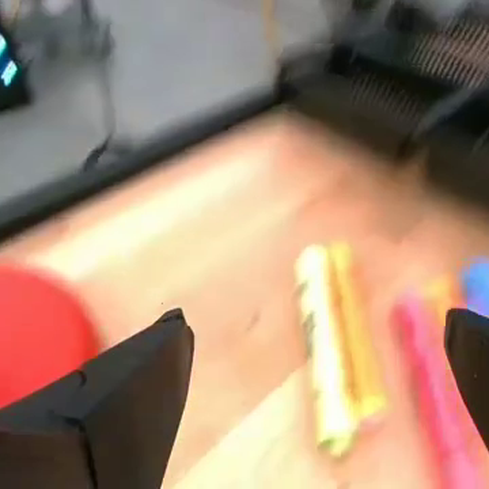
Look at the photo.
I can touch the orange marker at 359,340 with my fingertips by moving 3.8 centimeters to the right, 8.0 centimeters down and 12.4 centimeters forward.
